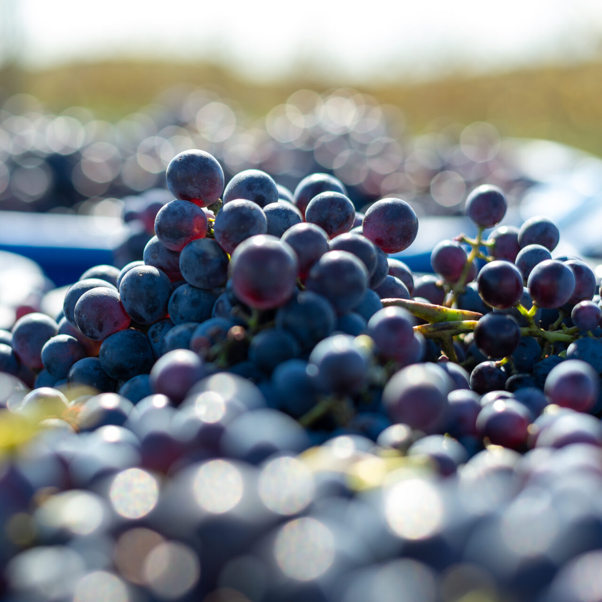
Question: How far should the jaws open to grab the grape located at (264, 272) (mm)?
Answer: approximately 16 mm

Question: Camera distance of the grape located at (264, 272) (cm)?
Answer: approximately 21.1 cm

